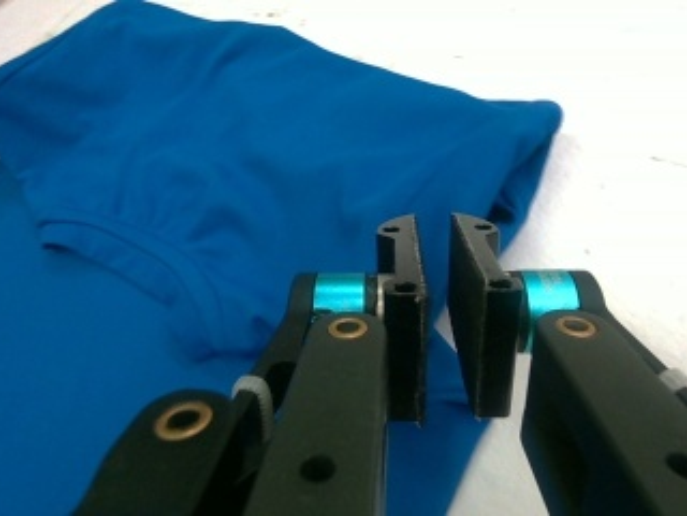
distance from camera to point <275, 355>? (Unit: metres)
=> 0.08 m
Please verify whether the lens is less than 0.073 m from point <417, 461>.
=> no
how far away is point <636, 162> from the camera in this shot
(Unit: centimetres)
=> 15 cm
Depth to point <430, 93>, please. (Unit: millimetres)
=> 193 mm
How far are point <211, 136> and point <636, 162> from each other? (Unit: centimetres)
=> 19 cm
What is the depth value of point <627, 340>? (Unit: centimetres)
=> 7 cm
